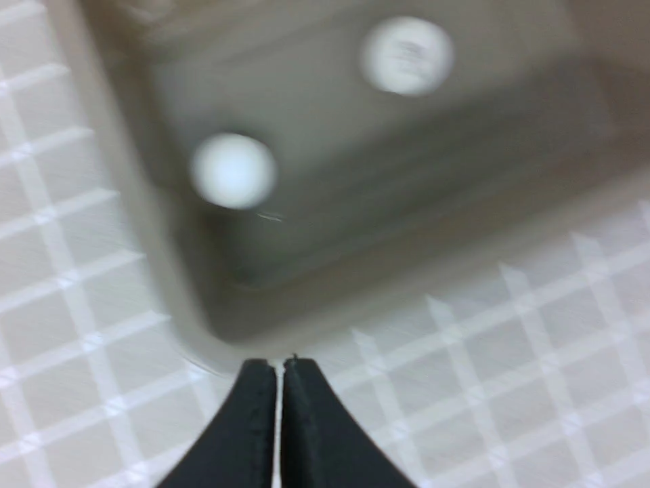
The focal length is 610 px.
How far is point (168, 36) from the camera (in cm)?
35.6
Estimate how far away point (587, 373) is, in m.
0.364
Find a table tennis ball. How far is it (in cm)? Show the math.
Location: (233, 170)
Edges: (225, 206), (241, 135)
Span in pixels = √((241 − 225)² + (206 − 135)²) = 73 px
True span ≈ 3.8 cm
Depth = focal length × true span / span in pixels = 610 × 3.8 / 73 = 31.8 cm
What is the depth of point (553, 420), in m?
0.360
